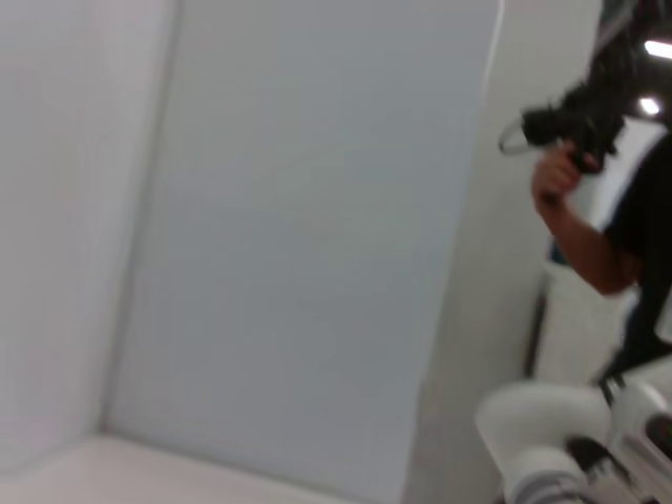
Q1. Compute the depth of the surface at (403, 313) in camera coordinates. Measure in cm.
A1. About 80.2 centimetres.

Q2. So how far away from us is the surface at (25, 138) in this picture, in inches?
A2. About 22.6 inches.

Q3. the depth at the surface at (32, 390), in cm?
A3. About 66.6 centimetres.

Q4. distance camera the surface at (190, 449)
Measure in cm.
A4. About 83.9 centimetres.

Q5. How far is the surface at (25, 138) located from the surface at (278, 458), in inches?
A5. About 19.2 inches.

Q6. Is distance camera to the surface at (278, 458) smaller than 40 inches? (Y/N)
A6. Y.

